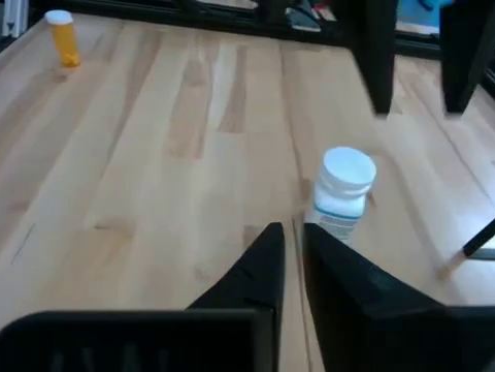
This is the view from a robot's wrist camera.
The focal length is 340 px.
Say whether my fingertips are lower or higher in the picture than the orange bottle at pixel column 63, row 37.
lower

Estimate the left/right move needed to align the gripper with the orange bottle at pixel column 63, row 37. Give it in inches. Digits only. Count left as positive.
10.2

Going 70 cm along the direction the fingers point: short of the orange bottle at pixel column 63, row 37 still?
nope

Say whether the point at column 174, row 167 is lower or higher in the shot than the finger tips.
higher

